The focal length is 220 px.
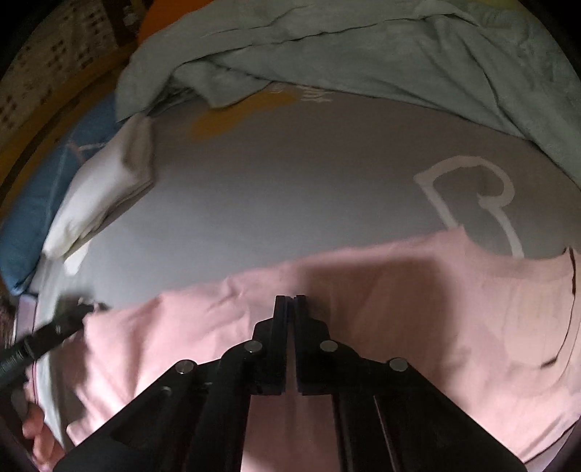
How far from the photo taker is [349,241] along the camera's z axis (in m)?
0.13

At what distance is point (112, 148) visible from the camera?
0.16 metres

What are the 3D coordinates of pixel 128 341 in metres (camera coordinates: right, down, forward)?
(-0.115, 0.069, 0.117)

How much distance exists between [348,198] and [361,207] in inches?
0.43

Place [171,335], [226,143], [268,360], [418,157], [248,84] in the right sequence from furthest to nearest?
1. [248,84]
2. [226,143]
3. [418,157]
4. [171,335]
5. [268,360]

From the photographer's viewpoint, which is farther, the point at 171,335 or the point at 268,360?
the point at 171,335

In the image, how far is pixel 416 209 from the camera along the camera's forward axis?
13.1 cm

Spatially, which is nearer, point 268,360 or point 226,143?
point 268,360

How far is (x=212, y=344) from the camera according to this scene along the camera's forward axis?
0.11 m

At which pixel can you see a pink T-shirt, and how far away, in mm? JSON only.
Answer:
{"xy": [417, 326], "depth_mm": 92}

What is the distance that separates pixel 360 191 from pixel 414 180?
0.05 meters

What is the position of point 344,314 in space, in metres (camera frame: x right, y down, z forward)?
(0.027, 0.034, 0.104)

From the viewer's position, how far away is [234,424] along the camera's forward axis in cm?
4.7

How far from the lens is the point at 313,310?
4.24 inches

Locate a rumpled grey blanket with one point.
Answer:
[363, 46]

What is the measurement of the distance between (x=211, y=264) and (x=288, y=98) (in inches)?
8.94

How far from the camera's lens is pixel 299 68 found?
24.3 cm

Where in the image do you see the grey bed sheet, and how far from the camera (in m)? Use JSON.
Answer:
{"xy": [290, 188], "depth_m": 0.153}

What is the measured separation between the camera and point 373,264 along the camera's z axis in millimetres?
114

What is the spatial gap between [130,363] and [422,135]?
1.026ft
